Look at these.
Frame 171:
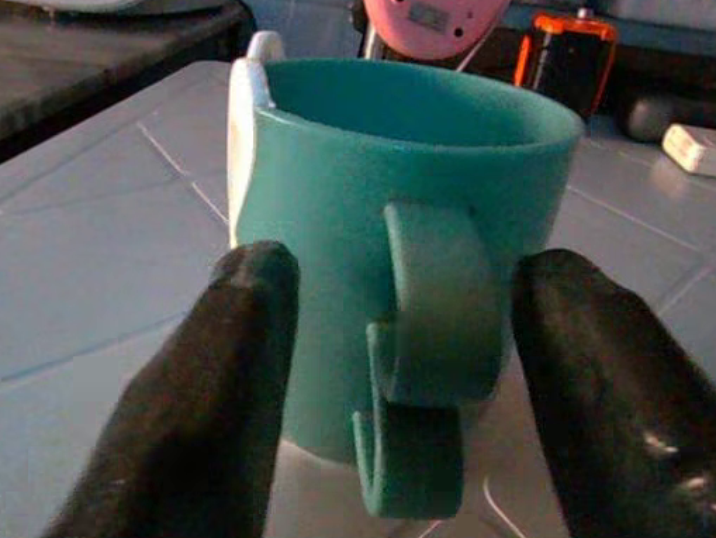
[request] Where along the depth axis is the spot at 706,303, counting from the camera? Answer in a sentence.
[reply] I'd estimate 257 mm.
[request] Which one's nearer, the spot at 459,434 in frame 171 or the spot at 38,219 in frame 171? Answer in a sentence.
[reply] The spot at 459,434 in frame 171 is closer to the camera.
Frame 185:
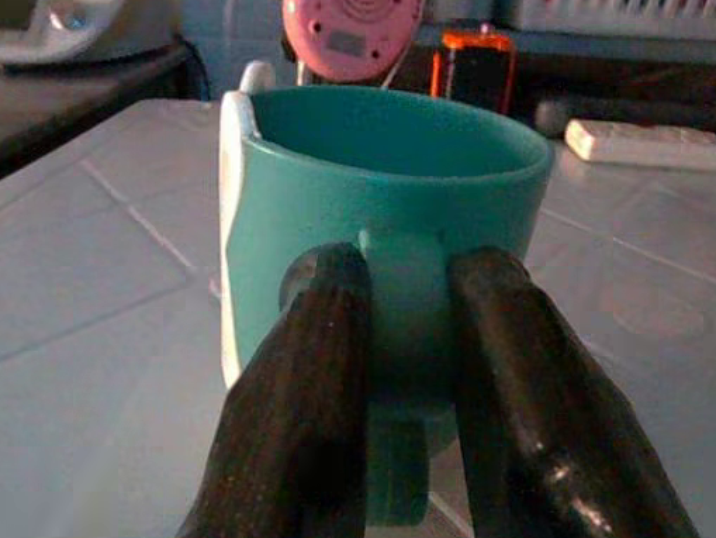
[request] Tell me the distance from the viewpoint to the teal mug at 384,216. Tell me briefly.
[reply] Roughly 104 mm from the viewpoint.
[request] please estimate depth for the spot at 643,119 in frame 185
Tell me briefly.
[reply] About 492 mm.
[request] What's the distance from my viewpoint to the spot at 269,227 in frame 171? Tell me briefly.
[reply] About 125 mm.
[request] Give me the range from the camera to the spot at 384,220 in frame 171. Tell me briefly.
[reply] Roughly 110 mm.
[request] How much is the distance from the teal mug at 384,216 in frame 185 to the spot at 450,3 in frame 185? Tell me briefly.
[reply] About 532 mm.
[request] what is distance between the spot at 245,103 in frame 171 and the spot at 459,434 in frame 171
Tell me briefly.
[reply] 77 mm or so.
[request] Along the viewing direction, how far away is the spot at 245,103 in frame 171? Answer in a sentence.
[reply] I'd estimate 118 mm.
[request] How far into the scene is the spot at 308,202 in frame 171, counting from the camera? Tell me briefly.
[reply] Somewhere near 115 mm.
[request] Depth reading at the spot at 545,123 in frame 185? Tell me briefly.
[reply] Approximately 504 mm.
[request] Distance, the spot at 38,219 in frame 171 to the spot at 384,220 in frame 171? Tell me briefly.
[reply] 201 mm or so.
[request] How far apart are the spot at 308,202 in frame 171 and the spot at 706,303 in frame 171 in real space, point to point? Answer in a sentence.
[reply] It's about 219 mm.
